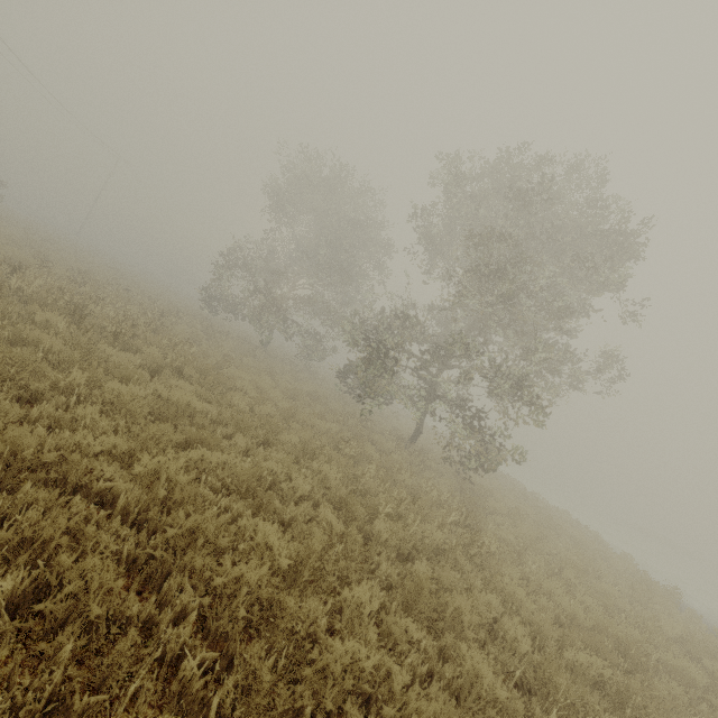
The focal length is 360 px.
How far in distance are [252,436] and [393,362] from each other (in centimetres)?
756

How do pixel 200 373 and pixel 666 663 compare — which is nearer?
pixel 666 663

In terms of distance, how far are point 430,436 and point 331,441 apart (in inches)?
649

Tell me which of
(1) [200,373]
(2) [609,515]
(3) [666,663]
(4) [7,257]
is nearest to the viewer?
(3) [666,663]

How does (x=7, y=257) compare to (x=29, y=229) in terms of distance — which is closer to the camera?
(x=7, y=257)

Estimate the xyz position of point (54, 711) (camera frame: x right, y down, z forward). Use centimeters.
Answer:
(-188, 217, 221)

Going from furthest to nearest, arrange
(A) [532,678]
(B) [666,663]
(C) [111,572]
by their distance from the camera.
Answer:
(B) [666,663] > (A) [532,678] > (C) [111,572]

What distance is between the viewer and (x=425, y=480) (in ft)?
34.7

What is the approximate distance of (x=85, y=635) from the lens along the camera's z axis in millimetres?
2506

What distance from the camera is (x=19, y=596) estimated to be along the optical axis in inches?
104

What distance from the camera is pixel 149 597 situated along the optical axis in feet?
11.1

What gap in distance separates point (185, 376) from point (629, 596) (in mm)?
14469

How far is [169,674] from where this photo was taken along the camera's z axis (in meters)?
2.74

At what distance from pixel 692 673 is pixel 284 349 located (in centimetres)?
3195

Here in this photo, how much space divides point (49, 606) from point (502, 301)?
11.9m

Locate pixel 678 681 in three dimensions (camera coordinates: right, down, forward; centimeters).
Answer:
(586, 592, 659)

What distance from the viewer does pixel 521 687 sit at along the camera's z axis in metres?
4.60

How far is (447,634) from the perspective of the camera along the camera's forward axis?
448 cm

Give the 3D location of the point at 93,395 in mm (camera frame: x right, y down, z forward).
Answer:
(-4524, 622, 6121)

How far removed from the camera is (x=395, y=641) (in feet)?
13.8

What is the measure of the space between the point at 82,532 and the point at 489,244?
40.2 ft

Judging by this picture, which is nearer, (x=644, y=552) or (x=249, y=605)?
(x=249, y=605)

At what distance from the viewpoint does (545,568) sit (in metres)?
9.44
